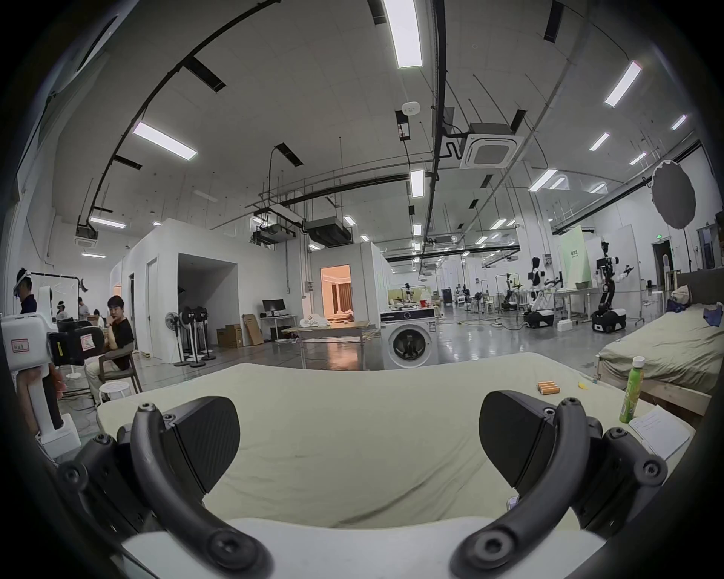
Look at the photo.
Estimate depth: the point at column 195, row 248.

4.13 m.

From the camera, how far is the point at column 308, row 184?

6.70 m.

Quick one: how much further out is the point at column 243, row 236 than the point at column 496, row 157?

4.89 m.

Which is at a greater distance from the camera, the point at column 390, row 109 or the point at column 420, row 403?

The point at column 390, row 109.

